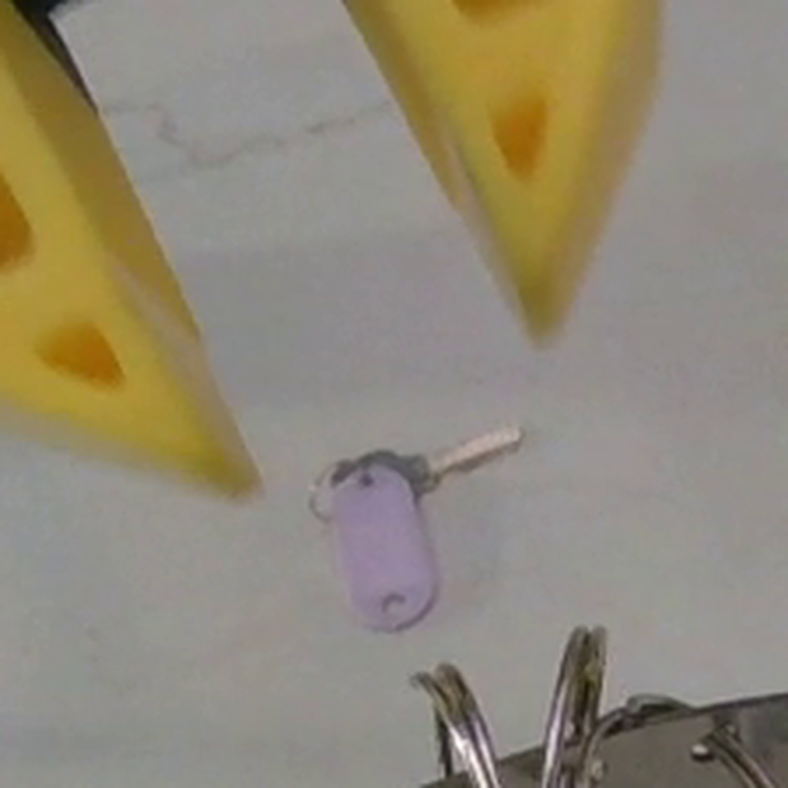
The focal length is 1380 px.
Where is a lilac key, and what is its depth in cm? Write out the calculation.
Location: (372, 509)
Endpoints: (336, 555), (424, 533)
Size in the image = sqrt((424 - 336)^2 + (555 - 533)^2) = 91 px
True size ≈ 2.3 cm
Distance = focal length * true size / size in the image = 1380 * 2.3 / 91 = 34.9 cm
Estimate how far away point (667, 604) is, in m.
0.330
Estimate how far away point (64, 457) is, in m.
0.389
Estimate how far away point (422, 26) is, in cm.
10.8
